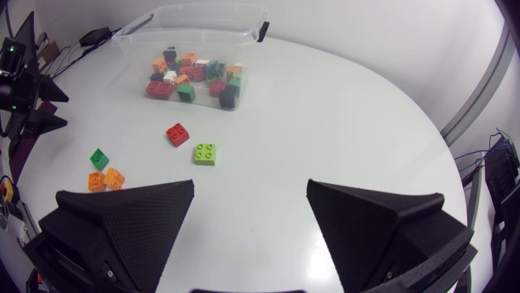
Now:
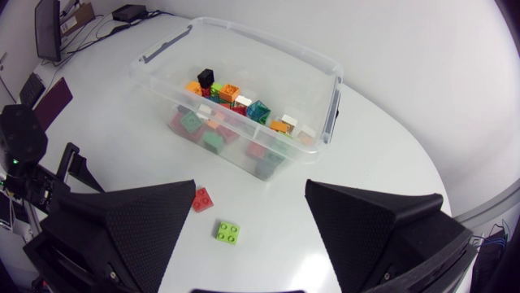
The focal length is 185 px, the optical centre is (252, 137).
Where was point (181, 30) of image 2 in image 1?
[145, 17]
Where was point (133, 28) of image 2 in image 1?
[101, 47]
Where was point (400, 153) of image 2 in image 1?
[357, 80]
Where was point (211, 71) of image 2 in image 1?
[173, 48]
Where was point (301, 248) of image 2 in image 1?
[281, 159]
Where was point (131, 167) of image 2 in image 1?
[115, 133]
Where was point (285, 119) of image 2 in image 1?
[237, 64]
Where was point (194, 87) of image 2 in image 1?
[160, 61]
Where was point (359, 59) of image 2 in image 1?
[295, 18]
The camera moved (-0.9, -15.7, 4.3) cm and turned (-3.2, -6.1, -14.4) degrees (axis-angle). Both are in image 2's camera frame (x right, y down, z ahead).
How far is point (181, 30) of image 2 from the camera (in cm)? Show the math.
In image 1: (145, 17)
Lens distortion: too large to triangulate
Depth ≈ 27.5 cm
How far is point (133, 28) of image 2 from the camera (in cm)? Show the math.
In image 1: (101, 47)
Lens distortion: too large to triangulate
Depth ≈ 60.3 cm
